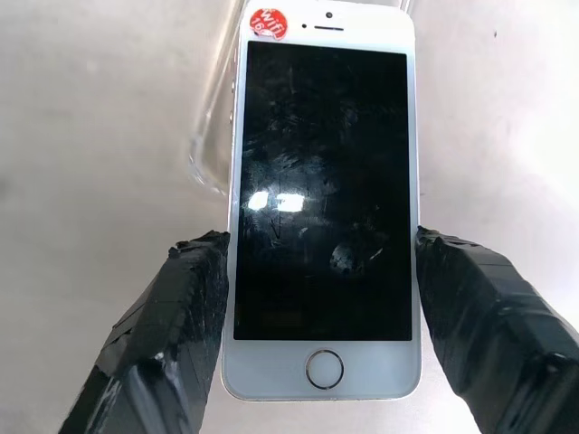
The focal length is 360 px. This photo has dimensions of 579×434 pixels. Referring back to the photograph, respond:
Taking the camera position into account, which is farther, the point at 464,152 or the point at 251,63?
the point at 464,152

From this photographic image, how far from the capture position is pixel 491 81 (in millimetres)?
137

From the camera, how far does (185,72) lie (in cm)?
10.7

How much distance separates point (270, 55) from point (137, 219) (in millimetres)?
61

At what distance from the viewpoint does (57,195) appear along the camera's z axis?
99 mm

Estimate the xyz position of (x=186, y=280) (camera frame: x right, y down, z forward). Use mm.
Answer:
(-19, 12, 68)

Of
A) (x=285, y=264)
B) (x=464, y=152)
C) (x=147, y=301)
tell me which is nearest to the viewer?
(x=147, y=301)

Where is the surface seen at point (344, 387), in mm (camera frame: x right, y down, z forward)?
(15, 44, 92)

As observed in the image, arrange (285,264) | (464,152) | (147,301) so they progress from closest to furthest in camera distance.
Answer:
(147,301), (285,264), (464,152)

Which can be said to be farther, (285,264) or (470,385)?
(285,264)

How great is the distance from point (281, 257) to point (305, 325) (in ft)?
0.062

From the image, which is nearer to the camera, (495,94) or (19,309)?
(19,309)

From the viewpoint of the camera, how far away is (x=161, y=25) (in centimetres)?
10.5

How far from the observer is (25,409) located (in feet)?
0.313

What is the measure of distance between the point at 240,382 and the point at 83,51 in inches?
3.97

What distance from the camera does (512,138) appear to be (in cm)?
14.0

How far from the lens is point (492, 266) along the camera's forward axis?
69 mm

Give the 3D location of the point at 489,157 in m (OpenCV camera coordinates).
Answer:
(0.079, -0.023, 0.136)

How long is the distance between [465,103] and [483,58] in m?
0.020

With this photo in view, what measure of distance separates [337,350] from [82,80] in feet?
0.336

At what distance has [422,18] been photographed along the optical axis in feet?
0.419

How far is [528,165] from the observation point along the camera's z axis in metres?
0.142

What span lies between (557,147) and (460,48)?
0.200ft
